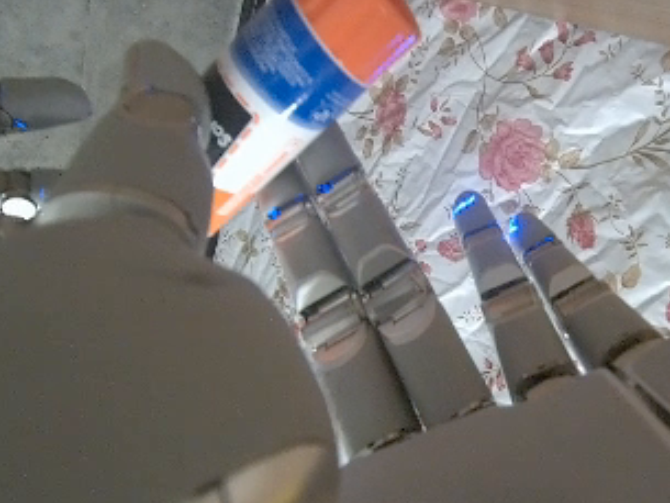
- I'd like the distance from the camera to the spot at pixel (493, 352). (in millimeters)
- 574 mm
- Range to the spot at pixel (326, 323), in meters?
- 0.126 m
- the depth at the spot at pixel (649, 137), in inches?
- 18.0 in
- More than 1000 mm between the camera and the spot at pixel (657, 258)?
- no
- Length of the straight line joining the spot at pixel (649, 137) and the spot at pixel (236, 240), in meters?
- 0.685 m
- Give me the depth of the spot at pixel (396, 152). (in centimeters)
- 67.7 cm
